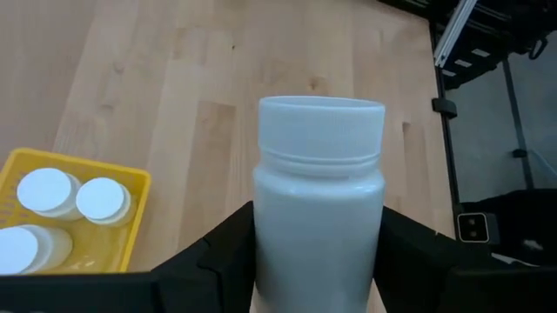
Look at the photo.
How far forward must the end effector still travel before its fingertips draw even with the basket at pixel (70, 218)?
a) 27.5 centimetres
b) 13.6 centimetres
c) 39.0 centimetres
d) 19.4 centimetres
b) 13.6 centimetres
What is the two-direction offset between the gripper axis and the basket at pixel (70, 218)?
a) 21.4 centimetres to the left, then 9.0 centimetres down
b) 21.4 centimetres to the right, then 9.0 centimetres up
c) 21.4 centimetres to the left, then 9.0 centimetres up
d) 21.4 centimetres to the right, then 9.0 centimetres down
a) 21.4 centimetres to the left, then 9.0 centimetres down
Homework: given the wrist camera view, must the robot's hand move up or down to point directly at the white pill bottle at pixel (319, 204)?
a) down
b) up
b) up
